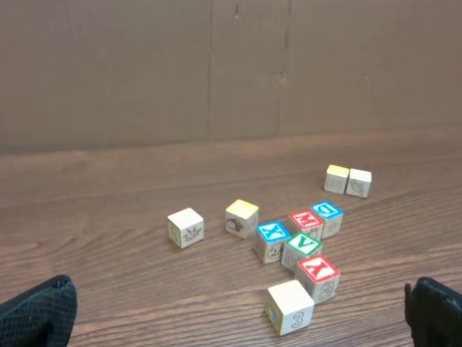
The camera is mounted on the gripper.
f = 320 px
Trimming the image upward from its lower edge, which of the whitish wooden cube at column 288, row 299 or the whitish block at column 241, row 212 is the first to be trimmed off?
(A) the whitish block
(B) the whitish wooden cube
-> (B)
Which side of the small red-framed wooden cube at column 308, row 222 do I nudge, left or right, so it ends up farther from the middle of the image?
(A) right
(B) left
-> (B)
